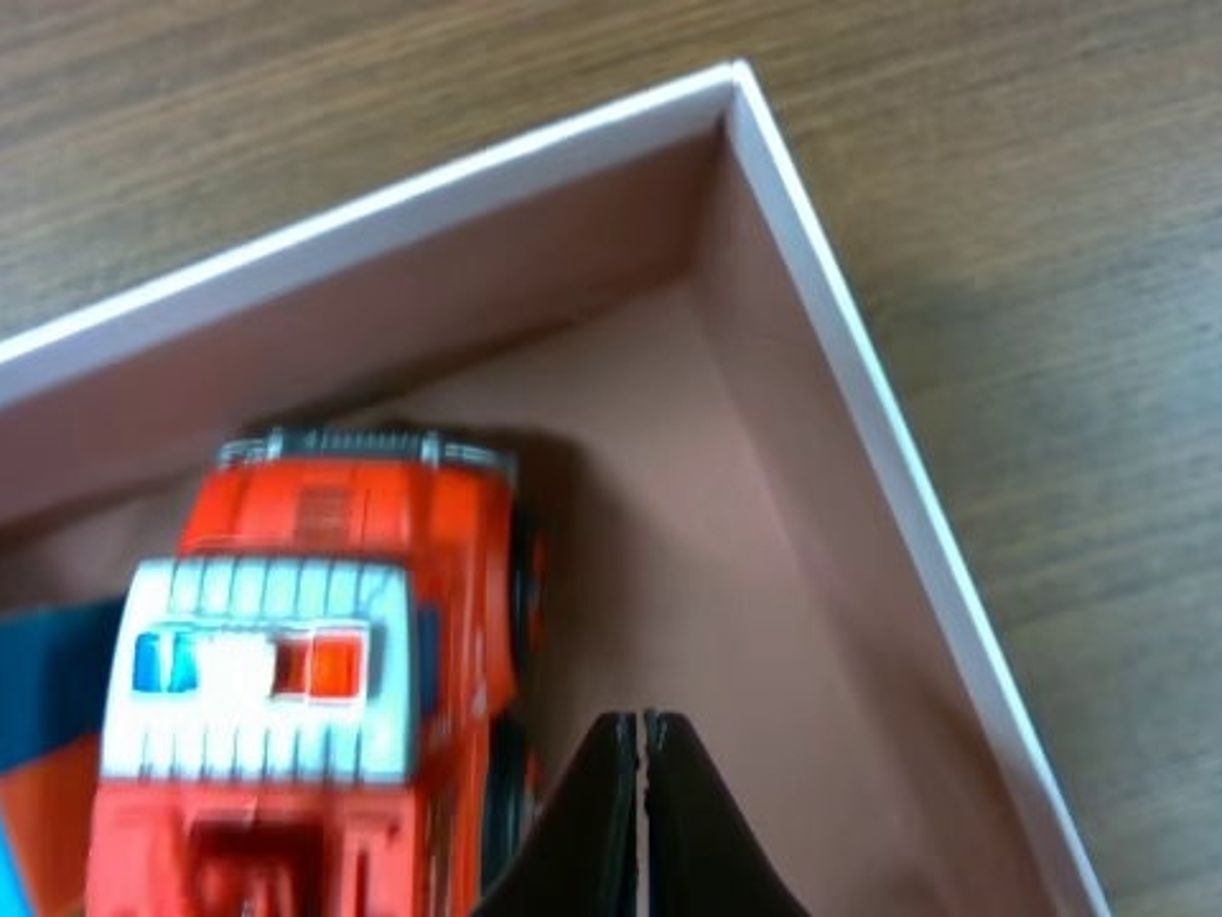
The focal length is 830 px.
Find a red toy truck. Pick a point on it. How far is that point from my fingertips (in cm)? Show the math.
Where the fingertips would meet: at (643, 753), depth: about 9.5 cm
Red toy truck: at (319, 767), depth: about 11.1 cm
Forward = object depth - fingertip depth = 11.1 - 9.5 = 1.6 cm
Right of the fingertips: about -4.4 cm
Down from the fingertips: about 0.8 cm
Straight-line distance = sqrt(forward^2 + right^2 + down^2) = sqrt(1.6^2 + (-4.4)^2 + 0.8^2) = 4.7 cm
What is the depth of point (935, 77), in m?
0.190
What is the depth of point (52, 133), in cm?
18.6
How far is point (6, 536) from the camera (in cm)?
17.0
